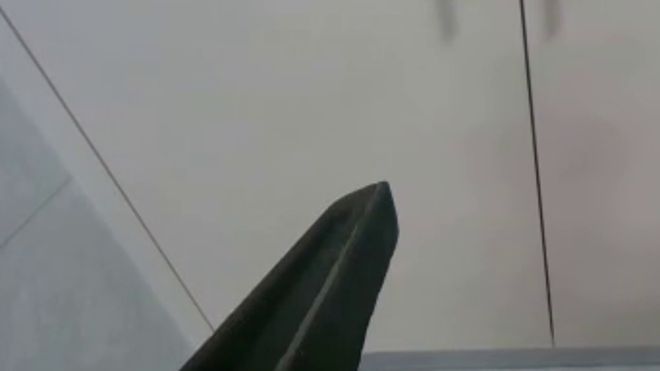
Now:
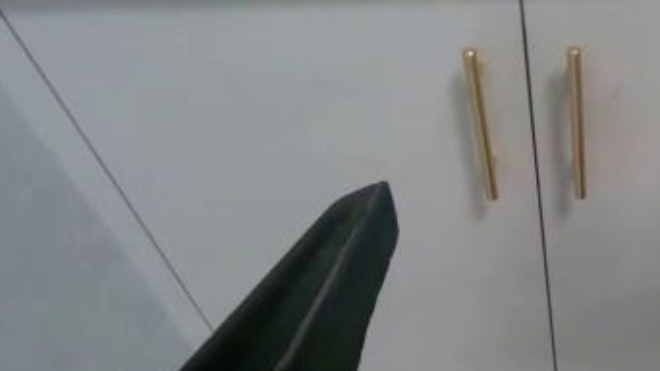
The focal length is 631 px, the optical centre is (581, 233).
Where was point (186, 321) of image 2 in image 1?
[100, 195]
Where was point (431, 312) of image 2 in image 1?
[394, 179]
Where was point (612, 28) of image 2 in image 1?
out of view
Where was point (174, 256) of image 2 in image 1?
[75, 97]
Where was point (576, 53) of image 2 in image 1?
out of view
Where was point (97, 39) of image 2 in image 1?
out of view
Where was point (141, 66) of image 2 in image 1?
out of view
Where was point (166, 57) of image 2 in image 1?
out of view
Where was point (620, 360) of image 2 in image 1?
[622, 250]
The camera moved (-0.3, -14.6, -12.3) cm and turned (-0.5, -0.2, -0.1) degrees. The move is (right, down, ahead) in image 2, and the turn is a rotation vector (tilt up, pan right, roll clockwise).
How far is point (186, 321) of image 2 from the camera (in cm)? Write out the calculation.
Match in image 1: (100, 195)
Lens distortion: small
Corrected for the turn = (100, 195) rotated by (0.5, 0.2, 0.1) degrees = (103, 189)
Parallax in y = 189 - 321 = -132 px
Pixels from centre = 189 - 233 = -44 px
Depth = (focal length * move down - pixels from centre * move ahead) / parallax = (631 * (-14.6) - (-44) * (-12.3)) / (-132) = (-9212.6 - 541.2) / (-132) = -9753.8 / (-132) = 73.9 cm
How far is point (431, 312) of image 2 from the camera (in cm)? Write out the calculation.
Match in image 1: (394, 179)
Lens distortion: small
Corrected for the turn = (394, 179) rotated by (0.5, 0.2, 0.1) degrees = (396, 173)
Parallax in y = 173 - 312 = -139 px
Pixels from centre = 173 - 233 = -60 px
Depth = (focal length * move down - pixels from centre * move ahead) / parallax = (631 * (-14.6) - (-60) * (-12.3)) / (-139) = (-9212.6 - 738) / (-139) = -9950.6 / (-139) = 71.6 cm
